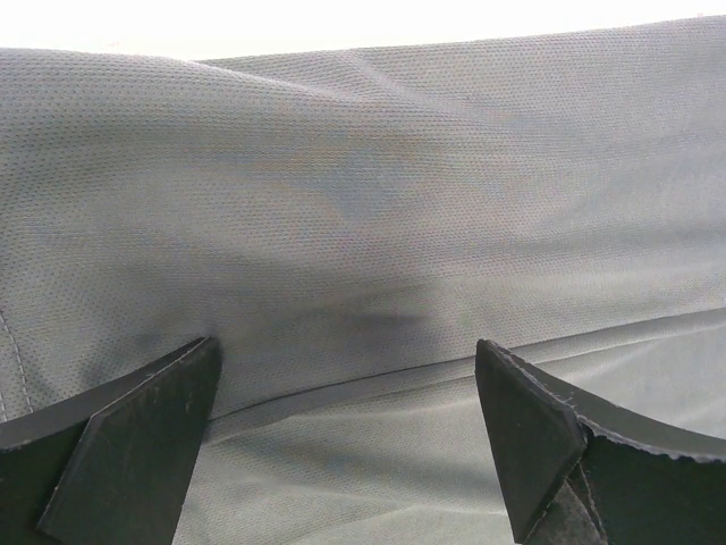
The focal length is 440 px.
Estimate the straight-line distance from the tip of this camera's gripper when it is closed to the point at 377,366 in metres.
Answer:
0.03

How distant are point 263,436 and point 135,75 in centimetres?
12.7

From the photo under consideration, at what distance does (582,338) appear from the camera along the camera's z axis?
0.20 metres

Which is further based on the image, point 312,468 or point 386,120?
point 312,468

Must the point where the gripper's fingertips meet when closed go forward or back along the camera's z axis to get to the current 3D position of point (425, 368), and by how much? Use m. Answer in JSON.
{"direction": "forward", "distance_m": 0.031}

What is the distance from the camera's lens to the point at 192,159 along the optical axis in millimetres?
135

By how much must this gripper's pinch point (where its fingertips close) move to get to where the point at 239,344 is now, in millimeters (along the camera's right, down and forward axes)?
(-37, -1, 6)

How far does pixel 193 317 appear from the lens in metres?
0.15

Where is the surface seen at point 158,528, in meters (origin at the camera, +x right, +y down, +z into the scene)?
(-0.051, 0.061, 0.105)

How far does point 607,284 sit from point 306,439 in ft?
0.48

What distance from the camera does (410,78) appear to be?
14.8 cm

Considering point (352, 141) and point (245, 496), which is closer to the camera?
point (352, 141)

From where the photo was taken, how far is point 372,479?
0.610ft

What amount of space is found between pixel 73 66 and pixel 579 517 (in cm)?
15.8

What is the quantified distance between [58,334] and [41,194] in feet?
0.14

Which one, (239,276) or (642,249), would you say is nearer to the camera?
(239,276)

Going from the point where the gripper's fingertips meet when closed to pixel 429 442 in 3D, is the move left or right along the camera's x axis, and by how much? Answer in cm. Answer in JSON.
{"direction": "right", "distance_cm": 3.4}

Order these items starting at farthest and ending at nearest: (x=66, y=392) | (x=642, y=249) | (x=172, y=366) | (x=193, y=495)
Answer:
1. (x=642, y=249)
2. (x=193, y=495)
3. (x=66, y=392)
4. (x=172, y=366)

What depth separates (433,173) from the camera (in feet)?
0.52

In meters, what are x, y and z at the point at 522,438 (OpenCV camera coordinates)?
(0.036, 0.039, 0.105)

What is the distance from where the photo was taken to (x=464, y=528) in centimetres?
20.9

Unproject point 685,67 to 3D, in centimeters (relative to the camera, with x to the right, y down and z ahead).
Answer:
(13.0, -8.6, 18.0)

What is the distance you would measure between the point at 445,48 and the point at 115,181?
11.4cm

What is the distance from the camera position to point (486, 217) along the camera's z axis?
0.17 meters

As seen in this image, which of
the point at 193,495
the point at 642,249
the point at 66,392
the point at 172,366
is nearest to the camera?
the point at 172,366

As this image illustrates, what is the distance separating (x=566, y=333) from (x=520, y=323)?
0.086ft

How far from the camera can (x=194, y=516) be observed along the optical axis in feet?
0.55
